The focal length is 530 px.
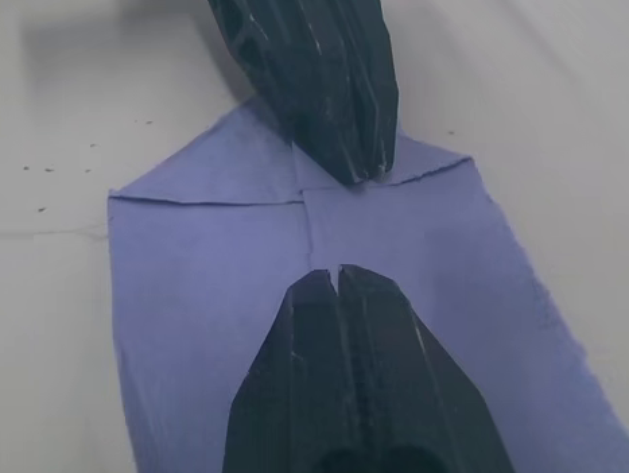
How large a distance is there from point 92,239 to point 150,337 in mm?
25

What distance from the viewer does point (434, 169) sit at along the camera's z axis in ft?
0.42

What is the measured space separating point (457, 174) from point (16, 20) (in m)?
0.12

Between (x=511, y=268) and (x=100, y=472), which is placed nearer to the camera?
(x=100, y=472)

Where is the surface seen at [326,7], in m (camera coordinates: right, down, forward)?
(0.002, -0.046, 0.106)

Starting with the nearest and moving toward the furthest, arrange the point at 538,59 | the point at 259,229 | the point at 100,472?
the point at 100,472
the point at 259,229
the point at 538,59

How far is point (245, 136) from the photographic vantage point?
4.88 inches

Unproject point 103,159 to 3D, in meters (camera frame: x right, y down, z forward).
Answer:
(-0.047, -0.017, 0.115)

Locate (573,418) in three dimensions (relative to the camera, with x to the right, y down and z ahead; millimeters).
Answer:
(47, 33, 98)

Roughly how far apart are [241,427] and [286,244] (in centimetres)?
5.2

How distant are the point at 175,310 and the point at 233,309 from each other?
0.42 inches

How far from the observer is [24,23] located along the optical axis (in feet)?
0.43

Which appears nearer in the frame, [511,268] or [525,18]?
[511,268]

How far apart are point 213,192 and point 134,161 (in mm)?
20

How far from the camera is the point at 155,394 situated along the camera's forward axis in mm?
89

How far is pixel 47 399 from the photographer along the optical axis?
0.285 ft

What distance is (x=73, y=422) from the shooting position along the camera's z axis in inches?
3.37

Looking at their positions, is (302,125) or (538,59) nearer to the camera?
(302,125)

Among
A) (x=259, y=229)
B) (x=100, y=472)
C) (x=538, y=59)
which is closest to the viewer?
(x=100, y=472)

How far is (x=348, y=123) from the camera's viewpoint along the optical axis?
0.11 meters

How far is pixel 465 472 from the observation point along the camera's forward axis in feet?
0.19

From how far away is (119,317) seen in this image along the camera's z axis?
96mm

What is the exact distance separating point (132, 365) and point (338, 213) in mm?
52
